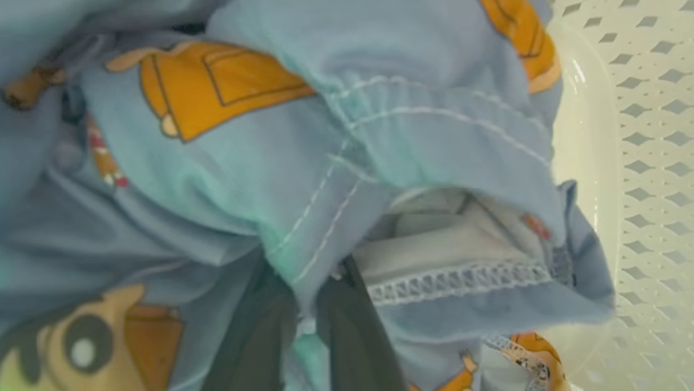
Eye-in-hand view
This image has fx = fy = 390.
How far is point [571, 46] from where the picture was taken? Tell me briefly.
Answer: Somewhere near 14.8 cm.
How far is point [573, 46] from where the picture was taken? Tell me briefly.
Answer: Somewhere near 14.8 cm.
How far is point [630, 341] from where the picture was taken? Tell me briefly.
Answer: Somewhere near 17.6 cm.
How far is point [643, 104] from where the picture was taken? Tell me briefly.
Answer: Somewhere near 14.4 cm.
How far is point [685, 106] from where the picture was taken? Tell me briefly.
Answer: Somewhere near 13.4 cm.
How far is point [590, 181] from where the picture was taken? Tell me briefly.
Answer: Somewhere near 16.7 cm.
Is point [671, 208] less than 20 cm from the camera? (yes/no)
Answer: yes
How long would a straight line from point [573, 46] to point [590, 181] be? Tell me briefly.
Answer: Roughly 5.5 cm in a straight line.
